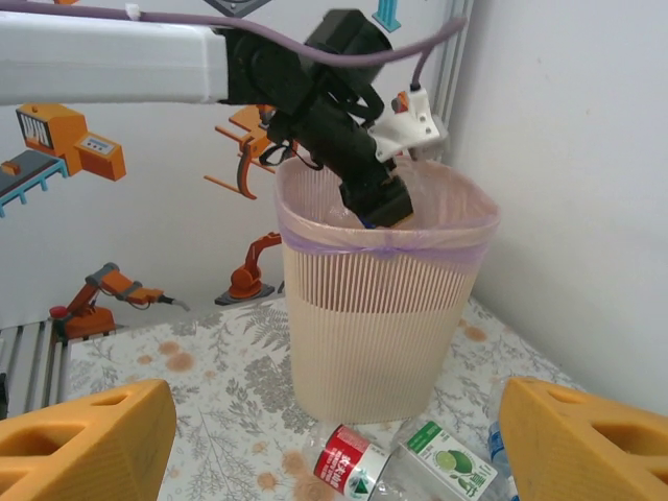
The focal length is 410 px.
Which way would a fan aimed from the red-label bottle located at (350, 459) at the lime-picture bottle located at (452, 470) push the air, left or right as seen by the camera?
Right.
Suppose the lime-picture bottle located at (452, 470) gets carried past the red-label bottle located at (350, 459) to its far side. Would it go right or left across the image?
Left.
